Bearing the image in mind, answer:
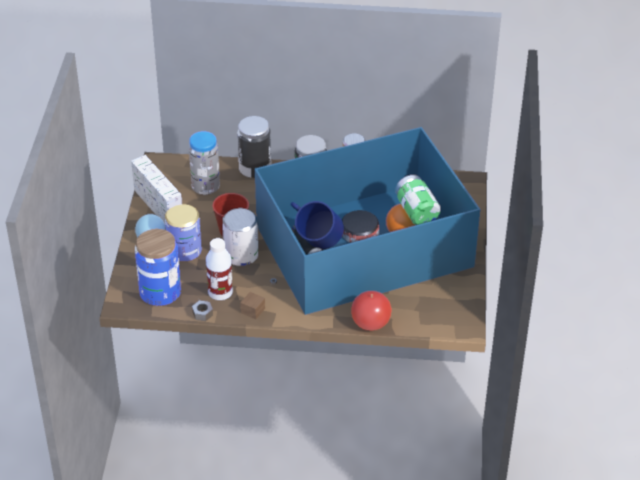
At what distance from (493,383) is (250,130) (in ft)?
3.052

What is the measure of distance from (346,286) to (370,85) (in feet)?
2.347

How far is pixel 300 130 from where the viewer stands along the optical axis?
12.471 ft

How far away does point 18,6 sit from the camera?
18.561 ft

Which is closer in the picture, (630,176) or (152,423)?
(152,423)

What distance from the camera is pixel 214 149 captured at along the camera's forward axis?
3372 mm

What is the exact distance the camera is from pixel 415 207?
3.216m

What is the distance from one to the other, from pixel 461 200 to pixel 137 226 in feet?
2.345

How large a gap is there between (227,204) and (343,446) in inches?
40.80

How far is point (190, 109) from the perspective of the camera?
3786 mm

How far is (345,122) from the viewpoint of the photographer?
12.371ft

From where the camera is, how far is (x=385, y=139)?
334.1cm

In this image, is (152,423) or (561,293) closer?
(152,423)

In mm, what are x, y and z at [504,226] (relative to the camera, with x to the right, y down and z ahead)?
(590, -43, 4767)

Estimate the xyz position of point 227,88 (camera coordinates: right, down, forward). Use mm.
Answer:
(-231, -379, 3730)

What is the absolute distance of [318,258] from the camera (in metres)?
3.070

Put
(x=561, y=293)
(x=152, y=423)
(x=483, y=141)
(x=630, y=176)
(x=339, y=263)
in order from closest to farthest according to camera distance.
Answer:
(x=339, y=263) < (x=483, y=141) < (x=152, y=423) < (x=561, y=293) < (x=630, y=176)
